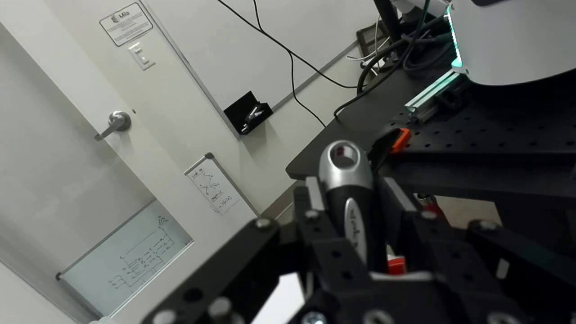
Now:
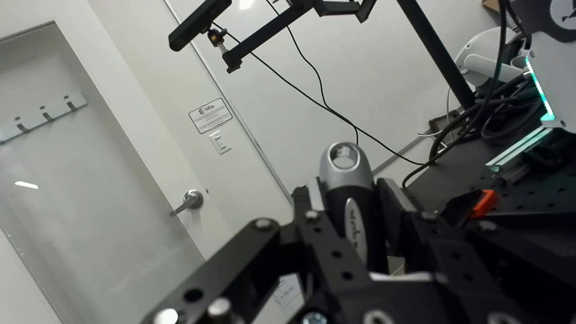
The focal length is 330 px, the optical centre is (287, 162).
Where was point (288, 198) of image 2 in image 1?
[221, 115]
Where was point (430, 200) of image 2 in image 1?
[356, 131]
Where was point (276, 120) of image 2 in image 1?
[202, 30]
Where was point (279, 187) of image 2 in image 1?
[211, 104]
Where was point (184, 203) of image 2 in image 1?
[110, 126]
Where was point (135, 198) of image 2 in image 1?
[50, 122]
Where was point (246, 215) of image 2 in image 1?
[179, 134]
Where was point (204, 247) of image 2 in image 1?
[138, 169]
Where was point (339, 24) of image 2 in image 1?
out of view
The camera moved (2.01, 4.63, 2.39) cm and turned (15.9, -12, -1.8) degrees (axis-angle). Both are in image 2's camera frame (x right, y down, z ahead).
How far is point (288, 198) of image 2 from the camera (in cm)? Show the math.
Same point in image 1: (221, 115)
Lens distortion: small
Corrected for the turn = (221, 115) rotated by (-15.9, 12, 1.8) degrees = (291, 207)
Disparity in y = 207 − 198 = 9 px, too small to triangulate
Depth ≈ 169.4 cm
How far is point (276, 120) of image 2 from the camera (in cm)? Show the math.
Same point in image 1: (202, 30)
Lens distortion: small
Corrected for the turn = (202, 30) rotated by (-15.9, 12, 1.8) degrees = (279, 129)
Disparity in y = 129 − 120 = 9 px, too small to triangulate
Depth ≈ 170.5 cm
